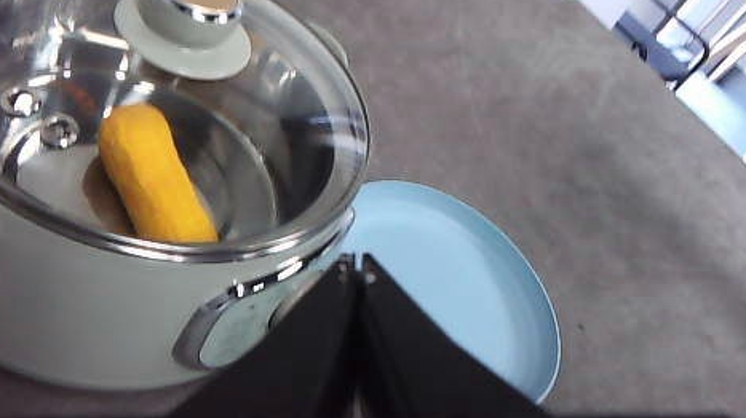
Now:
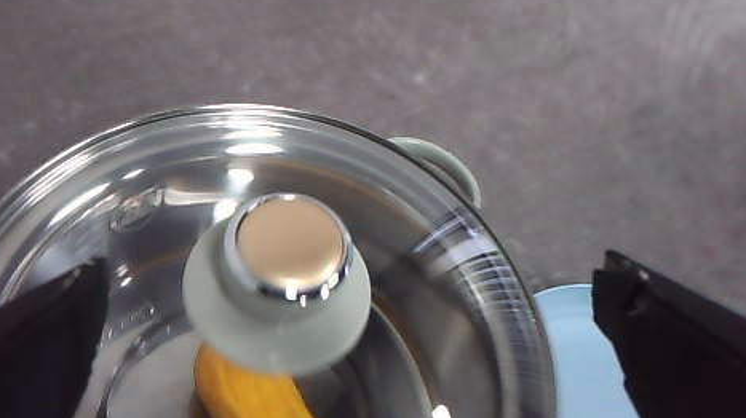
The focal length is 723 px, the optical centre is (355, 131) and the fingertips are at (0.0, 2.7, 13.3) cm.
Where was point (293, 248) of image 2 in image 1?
out of view
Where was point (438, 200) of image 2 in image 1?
[313, 53]
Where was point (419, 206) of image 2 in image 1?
[296, 55]
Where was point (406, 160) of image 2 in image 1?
[296, 21]
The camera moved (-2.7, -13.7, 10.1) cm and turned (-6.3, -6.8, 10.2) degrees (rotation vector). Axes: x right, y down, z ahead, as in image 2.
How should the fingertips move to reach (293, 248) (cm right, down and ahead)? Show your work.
Match in image 1: out of view, so can't triangulate
Depth by eye ≈ 25.8 cm
Right of the camera = (x − centre x) × depth / focal length = (293 − 355) × 25.8 / 723 = -2.2 cm
Down from the camera = (y − centre y) × depth / focal length = (248 − 131) × 25.8 / 723 = 4.2 cm
Offset = (right, down, depth) − fingertips = (-2.2, 4.2, 25.8) − (0.0, 2.7, 13.3) = (-2.2, 1.5, 12.5) cm
Would closing now pinch that exact spot? no
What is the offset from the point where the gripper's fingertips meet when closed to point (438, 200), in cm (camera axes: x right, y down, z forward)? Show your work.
Match in image 1: (313, 53)
Lens distortion: small
Without the rotation = (313, 53) rotated by (6.3, 6.8, -10.2) degrees = (378, -27)
Shift in y = -27 − 200 = -227 px
Pixels from centre = -27 − 131 = -158 px
Depth = (focal length × move down − pixels from centre × move ahead) / shift = (723 × (-13.7) − (-158) × 10.1) / (-227) = (-9905.1 − (-1595.8)) / (-227) = -8309.3 / (-227) = 36.6 cm
Right of the camera = (x − centre x) × depth / focal length = (438 − 355) × 36.6 / 723 = 4.2 cm
Down from the camera = (y − centre y) × depth / focal length = (200 − 131) × 36.6 / 723 = 3.5 cm
Offset = (right, down, depth) − fingertips = (4.2, 3.5, 36.6) − (0.0, 2.7, 13.3) = (4.2, 0.8, 23.3) cm
Would closing now pinch that exact spot? no
